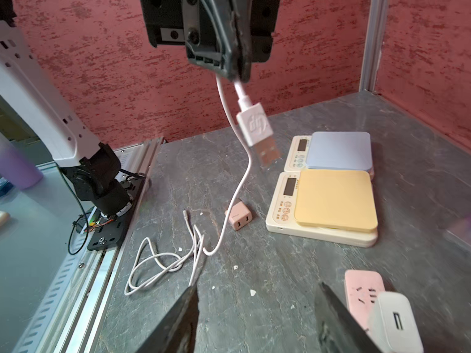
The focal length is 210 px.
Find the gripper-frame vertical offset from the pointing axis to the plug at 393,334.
4.0 in down
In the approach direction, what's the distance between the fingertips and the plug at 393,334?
1.7 in
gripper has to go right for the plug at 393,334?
Yes
